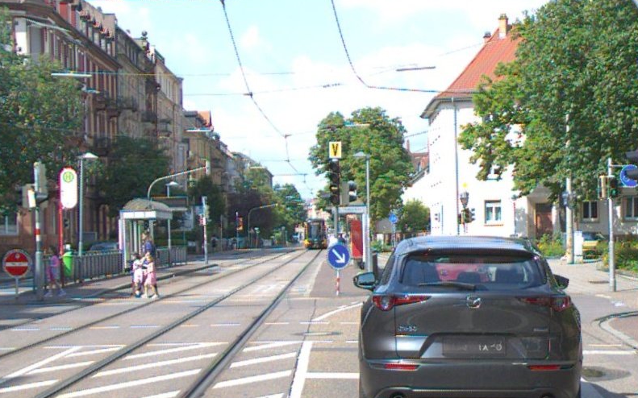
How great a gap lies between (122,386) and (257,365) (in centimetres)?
224

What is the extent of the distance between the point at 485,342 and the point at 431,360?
44 cm

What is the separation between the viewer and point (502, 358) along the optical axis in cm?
957

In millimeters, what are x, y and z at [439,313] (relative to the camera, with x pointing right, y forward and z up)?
(895, 9605, -809)

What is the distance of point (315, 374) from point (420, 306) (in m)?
5.13

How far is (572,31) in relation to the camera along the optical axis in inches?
1594

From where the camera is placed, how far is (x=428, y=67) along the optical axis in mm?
55525

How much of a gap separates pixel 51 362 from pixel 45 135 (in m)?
49.5

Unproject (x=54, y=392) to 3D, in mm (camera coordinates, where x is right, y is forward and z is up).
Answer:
(-2615, 13312, -1847)

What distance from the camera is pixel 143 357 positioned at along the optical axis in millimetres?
16887

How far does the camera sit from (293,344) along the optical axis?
18263 mm

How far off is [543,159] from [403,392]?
61657 millimetres

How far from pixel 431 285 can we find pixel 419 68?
46372mm

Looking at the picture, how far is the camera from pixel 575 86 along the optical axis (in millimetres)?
39707

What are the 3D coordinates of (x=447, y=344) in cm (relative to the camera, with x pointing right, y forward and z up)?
(96, 964, -103)

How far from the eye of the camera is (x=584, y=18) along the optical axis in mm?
41109

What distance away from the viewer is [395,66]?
183 ft

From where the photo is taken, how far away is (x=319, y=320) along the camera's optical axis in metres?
23.2
